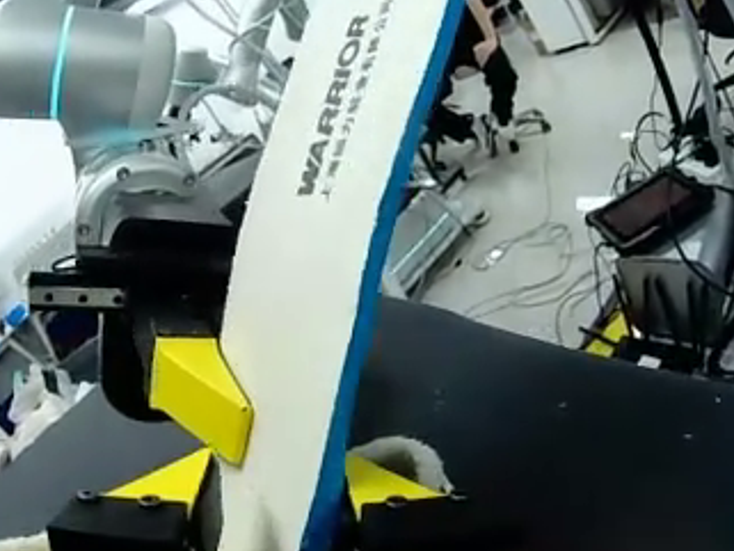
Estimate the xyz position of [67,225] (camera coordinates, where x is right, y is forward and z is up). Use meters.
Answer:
(-2.731, 3.824, 0.483)

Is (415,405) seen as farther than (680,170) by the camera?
No

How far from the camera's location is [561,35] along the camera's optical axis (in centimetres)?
332.3

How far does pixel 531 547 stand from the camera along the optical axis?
146 mm

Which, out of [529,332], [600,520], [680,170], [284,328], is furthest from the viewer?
[529,332]

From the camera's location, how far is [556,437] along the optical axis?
18.0 centimetres

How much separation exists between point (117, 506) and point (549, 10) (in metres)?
4.11

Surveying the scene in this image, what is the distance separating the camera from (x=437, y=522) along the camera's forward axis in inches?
3.27

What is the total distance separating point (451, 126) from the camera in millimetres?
2821

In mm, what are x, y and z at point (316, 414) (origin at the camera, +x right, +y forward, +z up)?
(-10, 96, -28)

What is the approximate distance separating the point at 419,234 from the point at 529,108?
1.57 metres

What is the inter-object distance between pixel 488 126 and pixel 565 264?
1.47m

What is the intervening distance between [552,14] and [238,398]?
160.12 inches

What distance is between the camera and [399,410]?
0.811ft

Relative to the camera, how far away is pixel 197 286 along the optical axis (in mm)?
194

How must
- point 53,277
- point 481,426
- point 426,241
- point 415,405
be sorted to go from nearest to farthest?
point 53,277
point 481,426
point 415,405
point 426,241

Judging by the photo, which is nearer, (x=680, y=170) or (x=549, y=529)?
(x=549, y=529)

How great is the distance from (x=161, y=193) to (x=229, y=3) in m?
1.79

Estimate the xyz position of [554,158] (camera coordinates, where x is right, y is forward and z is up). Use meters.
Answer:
(0.912, 2.150, 0.546)

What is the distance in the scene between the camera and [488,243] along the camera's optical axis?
6.192 feet

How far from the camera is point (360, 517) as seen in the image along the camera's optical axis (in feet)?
0.28

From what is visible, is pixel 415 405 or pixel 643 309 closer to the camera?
pixel 415 405

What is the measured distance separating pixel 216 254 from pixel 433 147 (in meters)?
2.81
